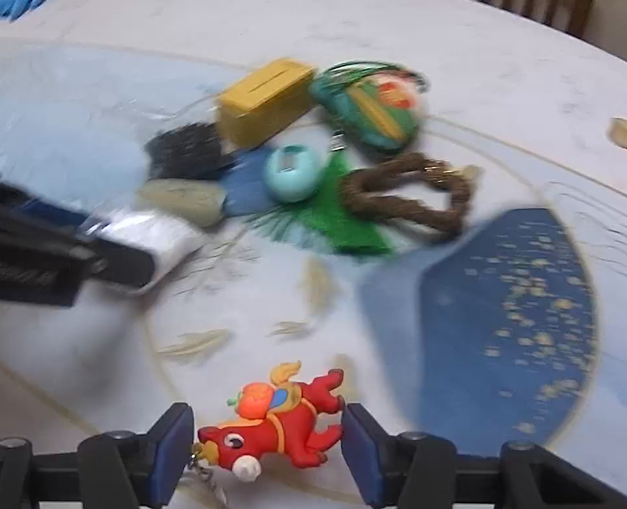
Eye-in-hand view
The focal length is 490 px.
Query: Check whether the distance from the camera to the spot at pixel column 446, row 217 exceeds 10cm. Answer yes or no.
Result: yes
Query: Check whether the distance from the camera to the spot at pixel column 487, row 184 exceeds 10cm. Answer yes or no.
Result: yes
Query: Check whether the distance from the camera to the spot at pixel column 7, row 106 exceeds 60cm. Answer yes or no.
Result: no
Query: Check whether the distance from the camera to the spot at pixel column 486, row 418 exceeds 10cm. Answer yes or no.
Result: yes
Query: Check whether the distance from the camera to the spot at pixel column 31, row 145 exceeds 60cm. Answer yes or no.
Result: no
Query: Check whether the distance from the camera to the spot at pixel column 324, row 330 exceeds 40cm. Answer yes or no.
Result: no
